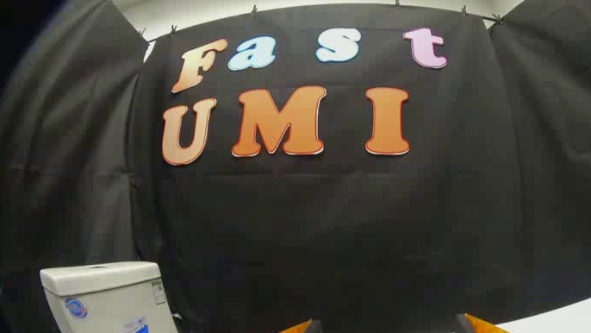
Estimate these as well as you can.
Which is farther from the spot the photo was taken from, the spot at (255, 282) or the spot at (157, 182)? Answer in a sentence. Between the spot at (157, 182) and the spot at (255, 282), the one that lies farther from the camera is the spot at (157, 182).
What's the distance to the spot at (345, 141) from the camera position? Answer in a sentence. From where the picture was taken, the spot at (345, 141) is about 4.0 feet away.
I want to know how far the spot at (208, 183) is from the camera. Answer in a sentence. From the viewpoint of this photo, the spot at (208, 183) is 4.6 feet away.
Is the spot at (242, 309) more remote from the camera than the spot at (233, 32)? no
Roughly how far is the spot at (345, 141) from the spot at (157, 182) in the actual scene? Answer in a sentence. distance from the spot at (345, 141) to the spot at (157, 182) is roughly 3.7 feet
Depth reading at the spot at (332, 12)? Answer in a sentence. The spot at (332, 12) appears at a camera distance of 4.7 feet.
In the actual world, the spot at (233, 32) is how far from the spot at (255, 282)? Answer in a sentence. The spot at (255, 282) lies at a distance from the spot at (233, 32) of about 5.4 feet.
